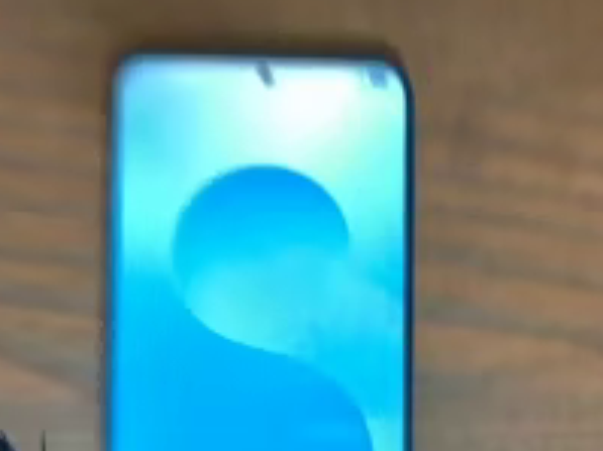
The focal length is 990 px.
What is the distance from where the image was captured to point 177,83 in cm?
24.9

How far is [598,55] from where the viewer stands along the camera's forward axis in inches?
10.35

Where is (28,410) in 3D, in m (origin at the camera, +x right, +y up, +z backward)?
(-0.064, -0.044, -0.258)

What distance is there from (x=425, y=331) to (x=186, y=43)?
97 millimetres

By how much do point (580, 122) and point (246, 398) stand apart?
114 millimetres

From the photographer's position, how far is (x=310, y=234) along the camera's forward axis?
0.25 m

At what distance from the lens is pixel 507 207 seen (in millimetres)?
263

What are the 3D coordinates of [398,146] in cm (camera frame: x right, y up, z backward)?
(2.5, 2.0, -25.1)

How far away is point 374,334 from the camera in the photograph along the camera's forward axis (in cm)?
25.2

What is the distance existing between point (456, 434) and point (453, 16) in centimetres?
11.2

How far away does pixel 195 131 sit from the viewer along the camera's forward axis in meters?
0.25

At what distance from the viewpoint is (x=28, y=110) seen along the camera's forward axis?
10.12 inches

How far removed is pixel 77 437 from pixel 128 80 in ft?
0.29

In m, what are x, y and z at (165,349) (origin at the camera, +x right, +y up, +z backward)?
(-0.031, -0.030, -0.250)

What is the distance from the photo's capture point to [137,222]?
0.819 feet

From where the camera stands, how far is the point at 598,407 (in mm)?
265
